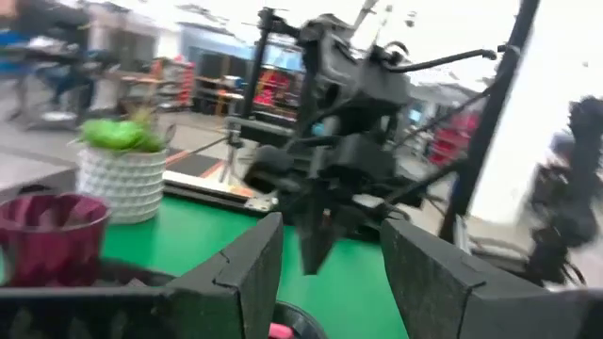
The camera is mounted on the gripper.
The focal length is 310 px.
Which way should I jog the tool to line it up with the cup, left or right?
Aligning the TCP with the cup requires a shift to the left.

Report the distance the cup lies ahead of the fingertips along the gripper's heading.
To be level with the cup, the gripper must still advance 15.5 cm.

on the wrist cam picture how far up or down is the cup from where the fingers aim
On the wrist cam picture, the cup is away from where the fingers aim, vertically, by 12.2 cm down.

